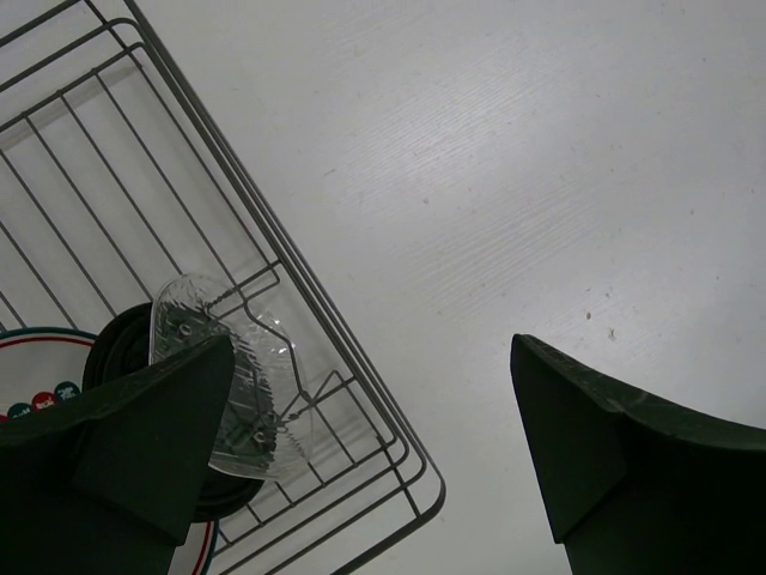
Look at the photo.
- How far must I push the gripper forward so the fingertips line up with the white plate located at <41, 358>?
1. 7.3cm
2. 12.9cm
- 1.
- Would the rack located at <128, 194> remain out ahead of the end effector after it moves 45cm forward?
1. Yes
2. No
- 2.
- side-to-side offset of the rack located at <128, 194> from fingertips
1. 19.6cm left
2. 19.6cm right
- 1.
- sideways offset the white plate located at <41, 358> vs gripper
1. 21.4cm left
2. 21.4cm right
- 1.
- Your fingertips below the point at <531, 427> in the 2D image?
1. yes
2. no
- 2.
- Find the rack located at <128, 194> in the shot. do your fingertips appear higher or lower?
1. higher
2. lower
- 2.
